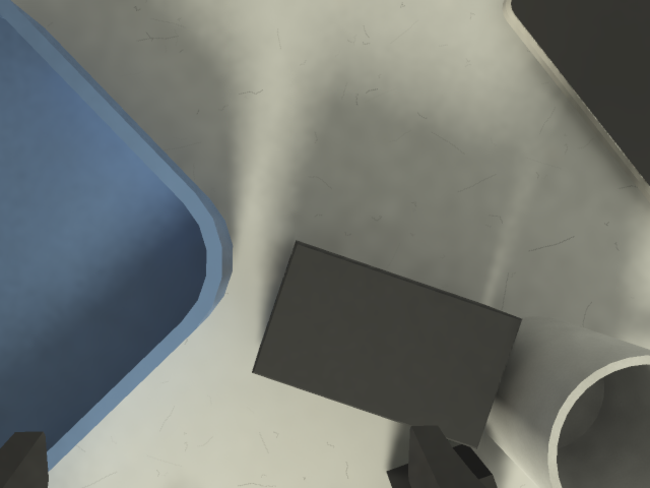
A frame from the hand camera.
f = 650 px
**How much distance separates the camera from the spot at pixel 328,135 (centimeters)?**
32.2 centimeters, roughly.

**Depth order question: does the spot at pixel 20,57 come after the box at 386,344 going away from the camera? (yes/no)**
Yes

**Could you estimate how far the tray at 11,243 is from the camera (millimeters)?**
The camera is 312 millimeters from the tray at 11,243.

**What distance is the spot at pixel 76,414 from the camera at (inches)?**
It's about 12.4 inches away.

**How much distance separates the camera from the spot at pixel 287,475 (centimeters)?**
The camera is 32.4 centimeters from the spot at pixel 287,475.

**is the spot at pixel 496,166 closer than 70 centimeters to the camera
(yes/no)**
Yes

